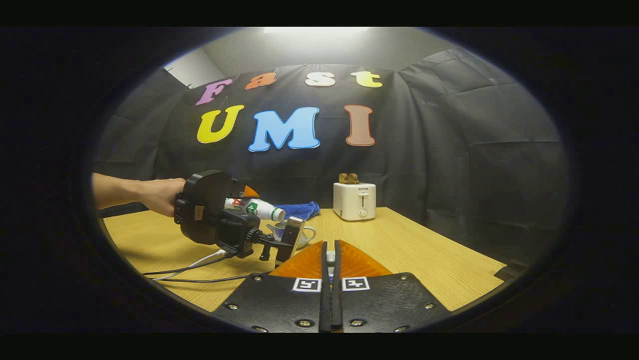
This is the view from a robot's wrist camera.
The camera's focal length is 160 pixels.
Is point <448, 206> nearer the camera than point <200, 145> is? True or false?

true

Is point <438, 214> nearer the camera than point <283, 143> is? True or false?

true

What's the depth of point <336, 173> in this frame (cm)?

Point <336, 173> sits about 75.8 cm away.

